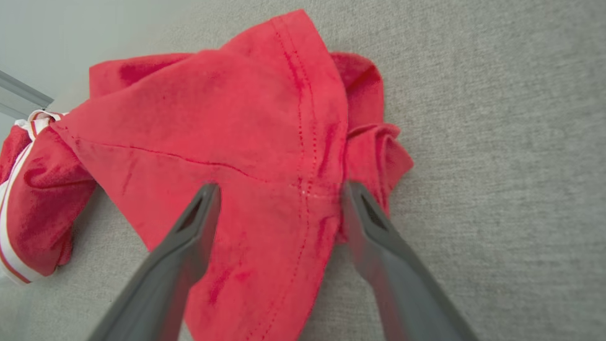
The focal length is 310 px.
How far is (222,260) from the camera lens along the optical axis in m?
0.139

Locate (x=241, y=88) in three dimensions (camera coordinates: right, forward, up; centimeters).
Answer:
(-2.7, 13.2, 3.6)

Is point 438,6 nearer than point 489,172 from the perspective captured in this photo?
No

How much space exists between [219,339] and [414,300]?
98 millimetres

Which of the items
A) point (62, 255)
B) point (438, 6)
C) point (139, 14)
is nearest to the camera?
point (438, 6)

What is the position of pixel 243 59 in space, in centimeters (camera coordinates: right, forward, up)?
(-2.7, 13.8, 5.1)

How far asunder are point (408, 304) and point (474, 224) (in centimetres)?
6.2

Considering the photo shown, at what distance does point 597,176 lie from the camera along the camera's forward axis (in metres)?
0.105

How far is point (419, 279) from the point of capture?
0.072m

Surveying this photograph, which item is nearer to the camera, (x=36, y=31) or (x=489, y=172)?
(x=489, y=172)

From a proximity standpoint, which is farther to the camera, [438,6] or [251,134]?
[438,6]

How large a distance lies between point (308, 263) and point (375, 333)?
37 millimetres

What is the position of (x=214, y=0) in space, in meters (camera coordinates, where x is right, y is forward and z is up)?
(-0.091, 0.306, 0.176)

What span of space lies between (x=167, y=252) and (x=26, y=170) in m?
0.215

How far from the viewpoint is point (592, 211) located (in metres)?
0.102

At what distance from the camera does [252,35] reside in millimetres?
152

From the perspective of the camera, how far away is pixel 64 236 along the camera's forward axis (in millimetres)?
237

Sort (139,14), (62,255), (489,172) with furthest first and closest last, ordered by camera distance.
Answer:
(139,14) → (62,255) → (489,172)

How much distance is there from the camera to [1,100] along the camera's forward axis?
91.9 cm

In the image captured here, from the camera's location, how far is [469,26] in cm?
14.7

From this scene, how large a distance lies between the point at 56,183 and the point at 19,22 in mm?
890

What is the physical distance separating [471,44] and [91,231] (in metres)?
0.290

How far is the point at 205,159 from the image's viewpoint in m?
0.141
